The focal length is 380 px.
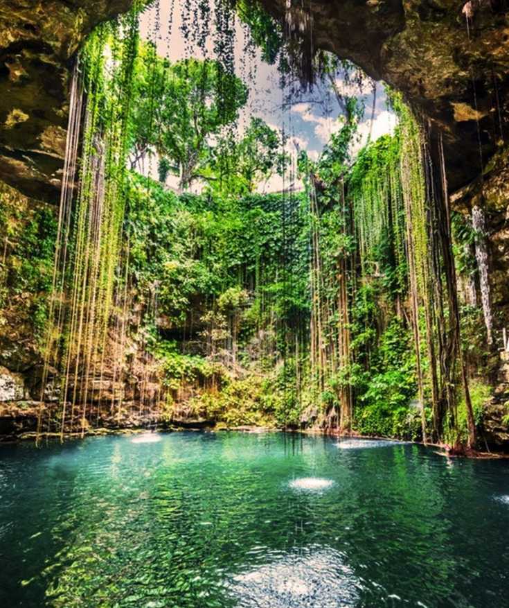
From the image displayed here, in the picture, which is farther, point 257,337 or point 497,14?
point 257,337

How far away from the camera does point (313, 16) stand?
5438 millimetres

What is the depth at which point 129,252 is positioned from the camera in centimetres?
1188

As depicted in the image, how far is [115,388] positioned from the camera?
1053cm

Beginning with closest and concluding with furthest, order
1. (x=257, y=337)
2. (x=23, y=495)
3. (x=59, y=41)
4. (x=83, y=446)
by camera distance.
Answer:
1. (x=23, y=495)
2. (x=59, y=41)
3. (x=83, y=446)
4. (x=257, y=337)

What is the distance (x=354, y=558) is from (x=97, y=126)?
8745 mm

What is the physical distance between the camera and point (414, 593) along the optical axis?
2486 mm

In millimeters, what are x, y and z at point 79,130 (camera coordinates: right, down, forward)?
(-3400, -3373, 7473)

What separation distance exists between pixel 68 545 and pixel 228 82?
6.78 metres

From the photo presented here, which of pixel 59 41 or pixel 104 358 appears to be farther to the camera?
pixel 104 358

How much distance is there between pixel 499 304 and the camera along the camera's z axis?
673cm

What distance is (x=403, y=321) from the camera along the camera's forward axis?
10.1 m

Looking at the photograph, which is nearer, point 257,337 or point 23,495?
point 23,495

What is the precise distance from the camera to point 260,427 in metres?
11.9

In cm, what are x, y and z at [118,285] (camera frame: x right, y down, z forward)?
(-399, -53, 1121)

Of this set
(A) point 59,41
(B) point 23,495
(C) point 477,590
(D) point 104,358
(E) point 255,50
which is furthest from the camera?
(D) point 104,358

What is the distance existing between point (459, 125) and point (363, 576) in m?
6.82

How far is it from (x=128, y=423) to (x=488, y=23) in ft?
36.5

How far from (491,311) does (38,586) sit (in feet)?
24.1

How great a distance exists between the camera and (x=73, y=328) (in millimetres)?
8438

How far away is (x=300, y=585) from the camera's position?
259 cm

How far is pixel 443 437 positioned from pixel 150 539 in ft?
19.6

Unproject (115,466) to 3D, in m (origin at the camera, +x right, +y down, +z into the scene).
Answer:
(-2.27, 2.66, 6.27)
